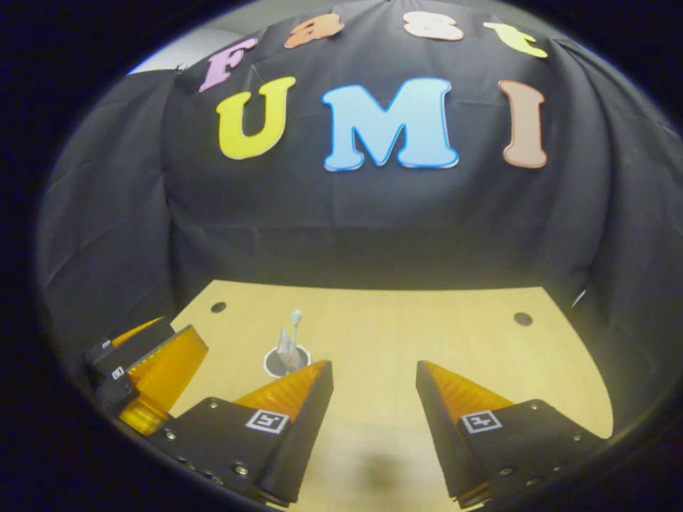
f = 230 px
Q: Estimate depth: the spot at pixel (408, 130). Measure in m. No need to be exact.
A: 0.46
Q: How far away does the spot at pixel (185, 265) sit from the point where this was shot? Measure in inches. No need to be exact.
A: 32
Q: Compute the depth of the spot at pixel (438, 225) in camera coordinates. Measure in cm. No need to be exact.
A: 54
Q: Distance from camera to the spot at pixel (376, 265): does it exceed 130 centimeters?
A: No.
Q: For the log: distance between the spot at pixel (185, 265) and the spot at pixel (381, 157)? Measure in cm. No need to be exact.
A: 89
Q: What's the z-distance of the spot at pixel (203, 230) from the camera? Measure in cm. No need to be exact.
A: 81
